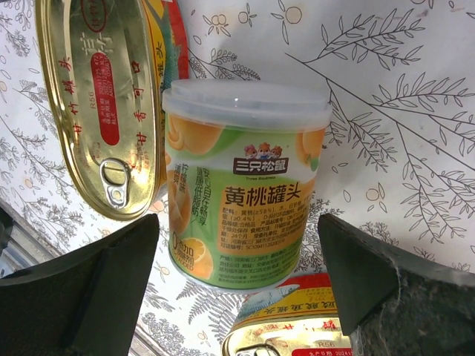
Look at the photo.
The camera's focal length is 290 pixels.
Prompt: Nearest to the fingers out of the oval tin at (x=102, y=62) and the small can at (x=243, y=140)?
Response: small can

Prompt: What is the depth gap between the gripper fingertips and the fern-print cloth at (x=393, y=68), along the approach direction only, in cm? Leave out the unit.
Response: 5.2

Prompt: Is the fern-print cloth to the gripper's left or to its right?
Response: right

